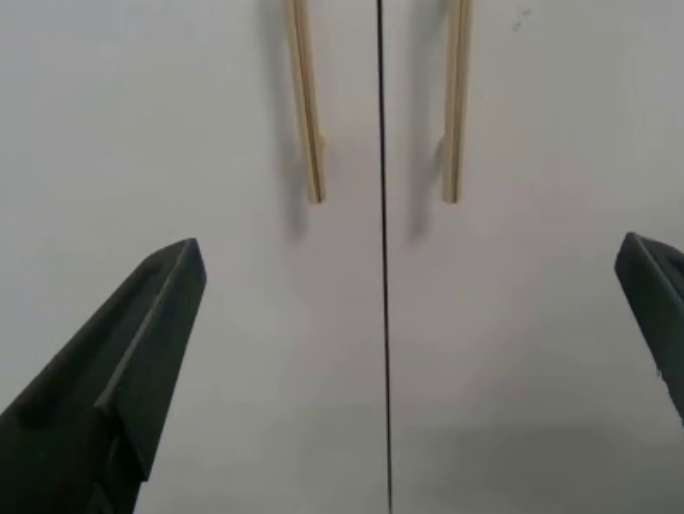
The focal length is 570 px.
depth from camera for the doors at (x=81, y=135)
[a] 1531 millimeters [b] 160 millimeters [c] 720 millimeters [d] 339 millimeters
d
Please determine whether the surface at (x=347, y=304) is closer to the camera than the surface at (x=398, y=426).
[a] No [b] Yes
b
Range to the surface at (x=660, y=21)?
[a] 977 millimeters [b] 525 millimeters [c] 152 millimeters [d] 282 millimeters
d
